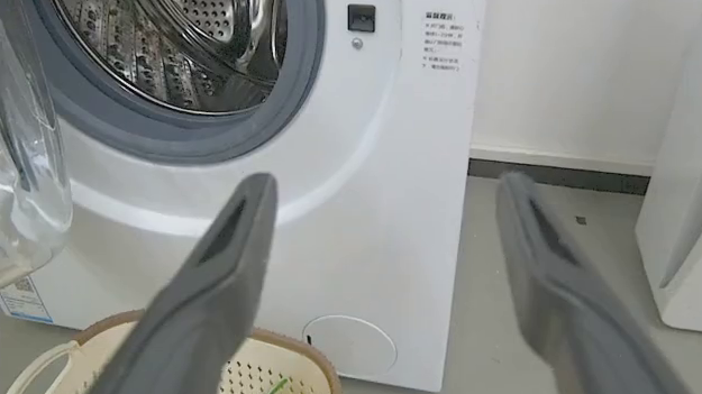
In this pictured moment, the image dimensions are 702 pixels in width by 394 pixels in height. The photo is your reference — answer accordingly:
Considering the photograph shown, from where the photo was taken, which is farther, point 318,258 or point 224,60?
point 224,60

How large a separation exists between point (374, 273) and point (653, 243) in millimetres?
476

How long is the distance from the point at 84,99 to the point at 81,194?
107 millimetres

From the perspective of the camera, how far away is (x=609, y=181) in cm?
100.6

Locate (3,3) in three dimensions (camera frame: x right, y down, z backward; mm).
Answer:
(-234, -130, -370)

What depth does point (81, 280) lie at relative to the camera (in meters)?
0.692

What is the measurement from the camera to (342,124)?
1.618 feet

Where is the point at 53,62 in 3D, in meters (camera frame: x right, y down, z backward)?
(-0.301, -0.138, -0.562)

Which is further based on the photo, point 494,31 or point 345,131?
point 494,31

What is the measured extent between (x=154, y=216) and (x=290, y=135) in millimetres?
198

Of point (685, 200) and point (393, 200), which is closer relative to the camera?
point (393, 200)

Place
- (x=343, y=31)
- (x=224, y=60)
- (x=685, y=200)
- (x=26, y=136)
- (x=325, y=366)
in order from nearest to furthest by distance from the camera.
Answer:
(x=26, y=136)
(x=343, y=31)
(x=325, y=366)
(x=685, y=200)
(x=224, y=60)

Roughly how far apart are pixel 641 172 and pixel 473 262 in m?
0.377

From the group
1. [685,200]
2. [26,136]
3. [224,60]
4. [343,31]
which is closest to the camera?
[26,136]

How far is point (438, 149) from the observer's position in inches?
18.26

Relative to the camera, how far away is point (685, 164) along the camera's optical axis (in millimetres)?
691

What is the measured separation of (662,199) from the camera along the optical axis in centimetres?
76.7

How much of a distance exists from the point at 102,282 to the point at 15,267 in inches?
15.17

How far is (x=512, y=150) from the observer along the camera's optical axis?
1.024 m

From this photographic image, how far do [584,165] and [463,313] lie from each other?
0.403m

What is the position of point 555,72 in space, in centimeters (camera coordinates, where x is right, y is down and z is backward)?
(34.8, -21.3, -91.4)

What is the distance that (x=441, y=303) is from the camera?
576 millimetres

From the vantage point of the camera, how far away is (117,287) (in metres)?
0.686
